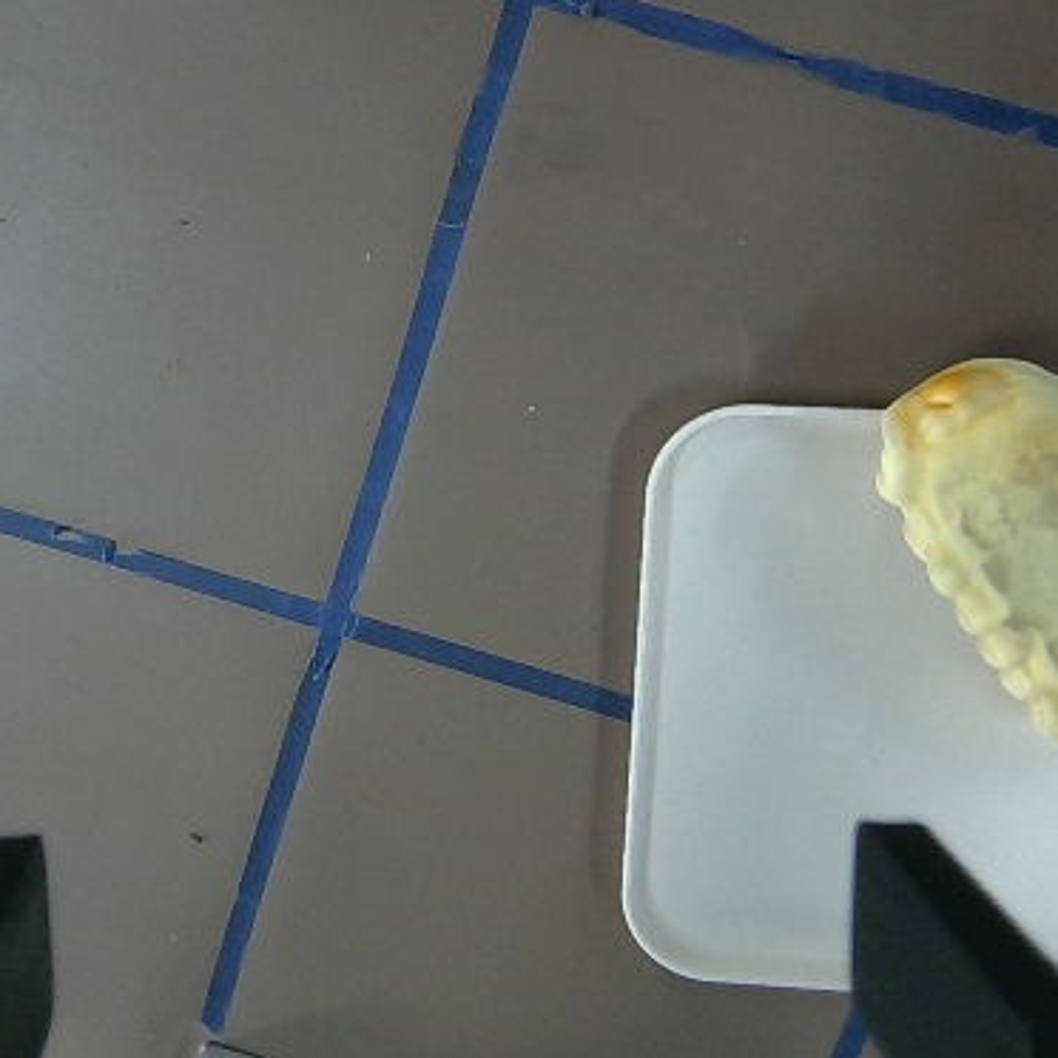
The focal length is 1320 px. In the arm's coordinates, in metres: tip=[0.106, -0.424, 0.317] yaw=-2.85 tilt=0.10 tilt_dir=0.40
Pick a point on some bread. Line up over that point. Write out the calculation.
Bread: pixel (1030, 530)
Going straight down, the gripper lands at: (469, 432)
Gap right in the picture ≈ 0.175 m
Gap up in the picture ≈ -0.024 m
Picture right, in the arm's axes = (cos(yaw), sin(yaw)) = (cos(-2.85), sin(-2.85)) = (-0.958, -0.287)
Picture up, in the arm's axes = (-sin(yaw), cos(yaw)) = (0.287, -0.958)
Move = gap right * picture right + gap up * picture up = 0.175 * (-0.958, -0.287) + (-0.024) * (0.287, -0.958) = (-0.175, -0.027) m
New position = tip + move = (0.106, -0.424) + (-0.175, -0.027) = (-0.069, -0.451) m
Distance to move = sqrt((-0.175)^2 + (-0.027)^2) = 0.177 m
Lined up already (within 0.02 m)? 0.177 >= 0.02, so no
